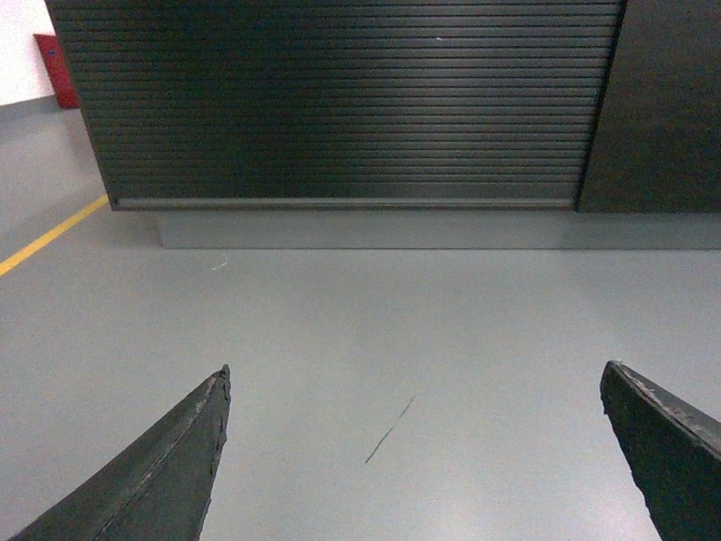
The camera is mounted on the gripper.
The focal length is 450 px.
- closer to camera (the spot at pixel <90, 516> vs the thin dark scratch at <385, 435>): spot at pixel <90, 516>
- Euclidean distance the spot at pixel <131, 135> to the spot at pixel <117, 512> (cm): 133.2
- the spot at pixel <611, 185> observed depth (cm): 118.7
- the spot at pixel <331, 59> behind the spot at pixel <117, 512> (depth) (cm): 100.9
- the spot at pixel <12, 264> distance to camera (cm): 133.1
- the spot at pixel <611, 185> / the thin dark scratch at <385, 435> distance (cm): 89.2
